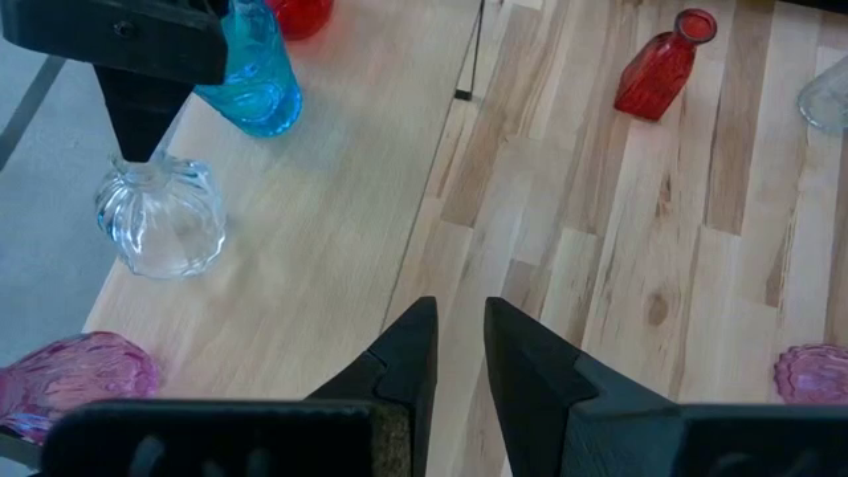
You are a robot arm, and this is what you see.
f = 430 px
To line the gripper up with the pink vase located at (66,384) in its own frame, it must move 9.1 centimeters down.
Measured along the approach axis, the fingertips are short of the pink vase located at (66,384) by 8.7 centimeters.
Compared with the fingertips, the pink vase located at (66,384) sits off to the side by 20.0 centimeters to the left.
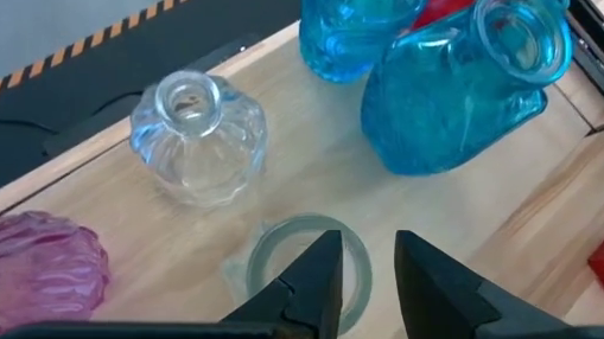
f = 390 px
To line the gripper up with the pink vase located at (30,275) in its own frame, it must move 2.9 centimeters down.
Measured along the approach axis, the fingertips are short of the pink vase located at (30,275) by 2.8 centimeters.
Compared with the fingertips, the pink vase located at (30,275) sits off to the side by 12.9 centimeters to the left.
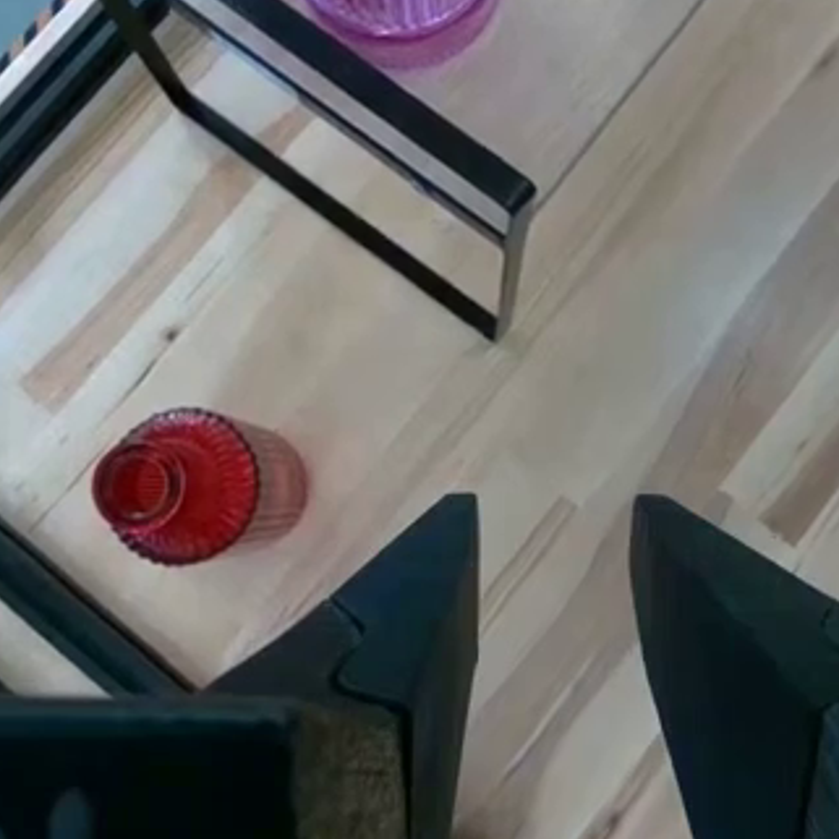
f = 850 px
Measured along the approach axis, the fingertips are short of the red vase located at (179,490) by 15.8 centimeters.
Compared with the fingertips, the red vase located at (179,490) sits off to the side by 11.5 centimeters to the left.
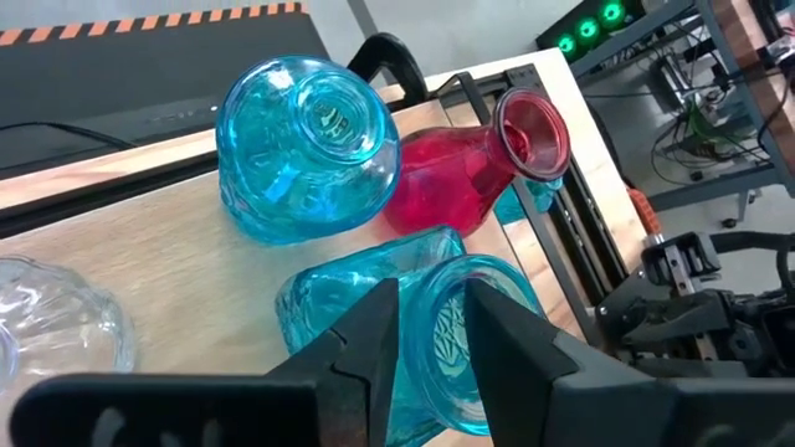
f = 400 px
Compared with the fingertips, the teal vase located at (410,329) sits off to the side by 0.7 centimeters to the left.
